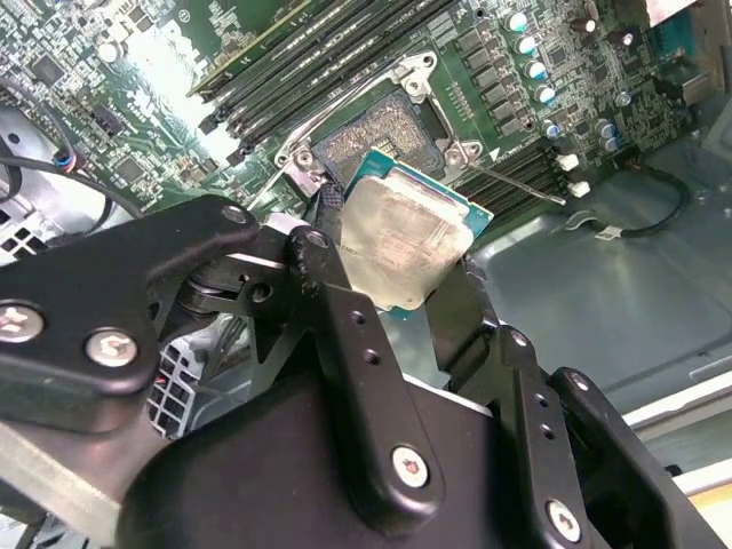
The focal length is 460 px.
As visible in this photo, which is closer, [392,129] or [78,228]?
[392,129]

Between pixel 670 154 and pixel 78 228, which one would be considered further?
pixel 78 228

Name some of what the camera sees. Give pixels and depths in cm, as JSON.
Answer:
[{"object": "thin lever rod", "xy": [508, 181], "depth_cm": 26.8}]

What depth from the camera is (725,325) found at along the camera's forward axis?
0.586 ft

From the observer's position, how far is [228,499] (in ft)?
0.176

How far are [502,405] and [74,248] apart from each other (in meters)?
0.084

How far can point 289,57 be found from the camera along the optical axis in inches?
8.80

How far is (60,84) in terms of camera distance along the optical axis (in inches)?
8.93

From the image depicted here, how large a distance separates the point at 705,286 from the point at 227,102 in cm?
24.1

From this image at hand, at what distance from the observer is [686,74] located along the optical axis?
224 mm

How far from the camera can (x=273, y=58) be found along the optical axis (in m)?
0.223

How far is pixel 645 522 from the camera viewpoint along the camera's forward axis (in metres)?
0.082

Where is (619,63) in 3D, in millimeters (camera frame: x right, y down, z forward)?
(135, -110, 237)

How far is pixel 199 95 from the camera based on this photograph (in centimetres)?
23.1

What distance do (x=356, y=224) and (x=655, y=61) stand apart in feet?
0.681

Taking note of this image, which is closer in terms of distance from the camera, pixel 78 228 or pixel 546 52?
pixel 546 52

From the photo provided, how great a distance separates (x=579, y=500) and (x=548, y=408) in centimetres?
2.2

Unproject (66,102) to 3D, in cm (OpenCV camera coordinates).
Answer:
(-15.3, -8.8, 23.2)
